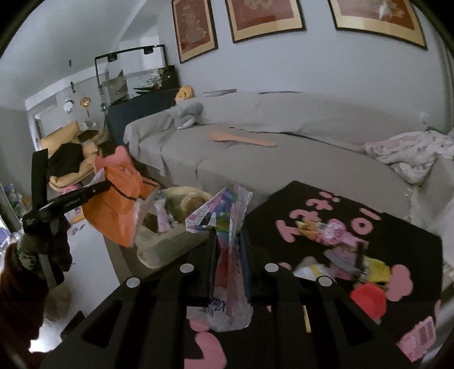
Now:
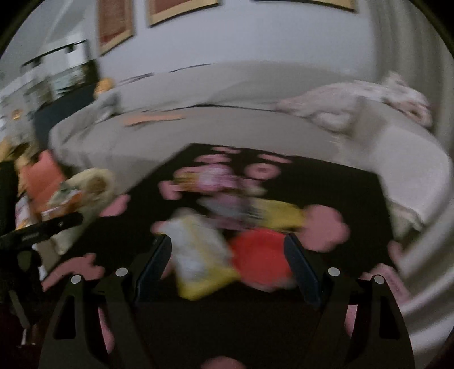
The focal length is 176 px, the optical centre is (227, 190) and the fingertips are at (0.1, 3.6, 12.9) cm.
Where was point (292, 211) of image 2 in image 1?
[385, 269]
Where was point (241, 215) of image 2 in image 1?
[355, 270]
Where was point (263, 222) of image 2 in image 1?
[367, 277]
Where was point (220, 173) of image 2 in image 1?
[339, 229]
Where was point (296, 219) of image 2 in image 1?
[387, 276]
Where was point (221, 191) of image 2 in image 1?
[338, 244]
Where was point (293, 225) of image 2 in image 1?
[385, 281]
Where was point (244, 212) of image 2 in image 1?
[357, 268]
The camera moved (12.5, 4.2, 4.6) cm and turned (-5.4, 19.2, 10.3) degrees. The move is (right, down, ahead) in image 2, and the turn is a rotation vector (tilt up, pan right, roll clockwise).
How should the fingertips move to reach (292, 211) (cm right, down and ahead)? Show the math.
Same point in image 1: (385, 269)
Lens distortion: too large to triangulate
Depth by eye ≈ 24.2 cm
Right of the camera ≈ 9.4 cm
Down from the camera ≈ 3.0 cm
Offset = (right, down, depth) - fingertips = (9.4, 3.0, 24.2) - (0.1, 3.6, 12.9) = (9.3, -0.6, 11.3) cm
Between the fingers? no
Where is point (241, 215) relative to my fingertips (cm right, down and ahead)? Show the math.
Same point in image 1: (355, 270)
Lens distortion: too large to triangulate
Depth by eye ≈ 23.7 cm
Right of the camera = (x - centre x) × depth / focal length = (241 - 227) × 23.7 / 176 = 1.9 cm
Down from the camera = (y - centre y) × depth / focal length = (215 - 190) × 23.7 / 176 = 3.4 cm
Offset = (right, down, depth) - fingertips = (1.9, 3.4, 23.7) - (0.1, 3.6, 12.9) = (1.8, -0.2, 10.8) cm
Between the fingers? no
